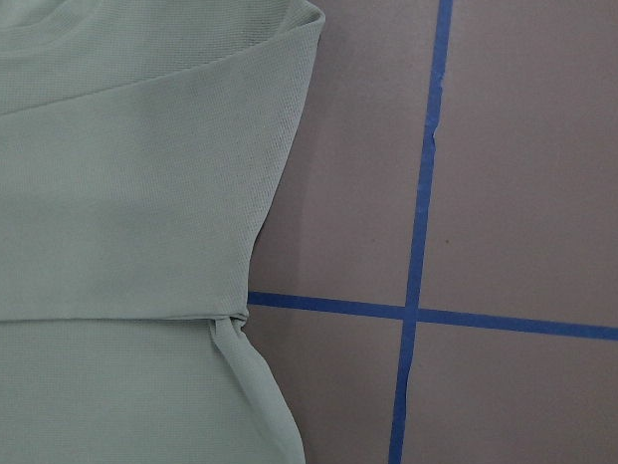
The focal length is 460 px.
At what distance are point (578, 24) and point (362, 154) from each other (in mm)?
186

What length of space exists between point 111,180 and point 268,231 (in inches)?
4.80

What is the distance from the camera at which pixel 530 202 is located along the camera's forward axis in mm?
341

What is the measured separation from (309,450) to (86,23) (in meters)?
0.364

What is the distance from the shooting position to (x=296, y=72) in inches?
13.28

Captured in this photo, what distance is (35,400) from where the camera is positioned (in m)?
0.347

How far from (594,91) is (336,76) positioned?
19.1cm

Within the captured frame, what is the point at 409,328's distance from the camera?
345mm

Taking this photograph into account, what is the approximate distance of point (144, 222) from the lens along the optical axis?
1.129 ft

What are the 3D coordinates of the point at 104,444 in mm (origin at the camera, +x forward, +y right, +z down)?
(347, -154, 160)

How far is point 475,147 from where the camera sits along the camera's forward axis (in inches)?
13.42

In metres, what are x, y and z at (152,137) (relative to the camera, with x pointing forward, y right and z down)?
(0.344, -0.117, -0.070)

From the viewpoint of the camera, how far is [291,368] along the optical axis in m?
0.348

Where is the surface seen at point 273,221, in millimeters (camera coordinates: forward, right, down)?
(347, -27, -8)

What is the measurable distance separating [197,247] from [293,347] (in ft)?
0.339

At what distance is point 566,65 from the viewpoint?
338mm

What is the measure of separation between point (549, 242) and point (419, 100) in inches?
5.65

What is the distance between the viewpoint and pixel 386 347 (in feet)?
1.134
